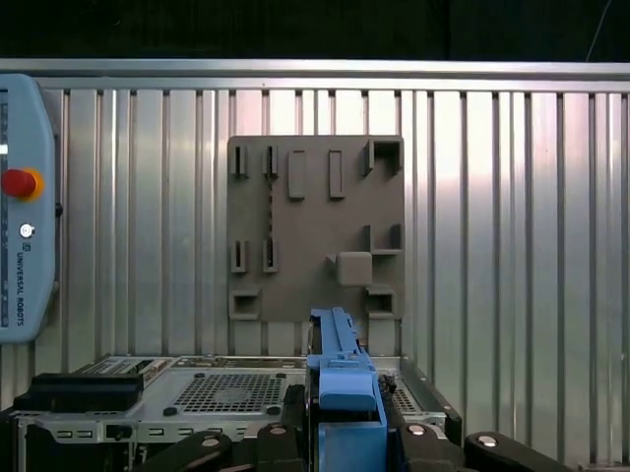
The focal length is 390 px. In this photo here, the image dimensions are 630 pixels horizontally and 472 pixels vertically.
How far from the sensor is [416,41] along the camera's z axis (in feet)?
4.182

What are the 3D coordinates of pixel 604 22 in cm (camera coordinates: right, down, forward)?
(98.9, -74.6, 131.3)

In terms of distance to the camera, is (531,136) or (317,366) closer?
(317,366)

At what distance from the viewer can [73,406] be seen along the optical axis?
0.306 m

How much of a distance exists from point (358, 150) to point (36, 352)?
44.7 centimetres

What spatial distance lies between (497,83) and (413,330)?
31.5cm

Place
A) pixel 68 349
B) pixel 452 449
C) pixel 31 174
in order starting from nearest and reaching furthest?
pixel 452 449 < pixel 31 174 < pixel 68 349

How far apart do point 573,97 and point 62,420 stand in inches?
24.39

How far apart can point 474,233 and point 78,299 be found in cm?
47.8

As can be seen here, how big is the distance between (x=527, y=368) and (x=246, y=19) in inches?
50.56

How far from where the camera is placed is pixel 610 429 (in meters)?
0.468

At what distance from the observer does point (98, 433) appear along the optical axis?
11.36 inches

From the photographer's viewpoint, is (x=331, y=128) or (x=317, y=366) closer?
(x=317, y=366)

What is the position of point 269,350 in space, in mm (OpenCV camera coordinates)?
(-52, 129, 459)

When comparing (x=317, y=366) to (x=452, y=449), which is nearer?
(x=452, y=449)

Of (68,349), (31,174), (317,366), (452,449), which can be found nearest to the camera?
(452,449)

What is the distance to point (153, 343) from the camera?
456mm

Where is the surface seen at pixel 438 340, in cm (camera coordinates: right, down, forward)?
(14.9, 11.9, 46.5)

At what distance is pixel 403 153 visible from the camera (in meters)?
0.423

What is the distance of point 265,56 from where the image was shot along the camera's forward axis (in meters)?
1.271

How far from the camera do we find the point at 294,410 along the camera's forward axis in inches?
5.04

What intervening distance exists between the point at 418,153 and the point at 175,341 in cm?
36.4

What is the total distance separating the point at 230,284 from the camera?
0.452m
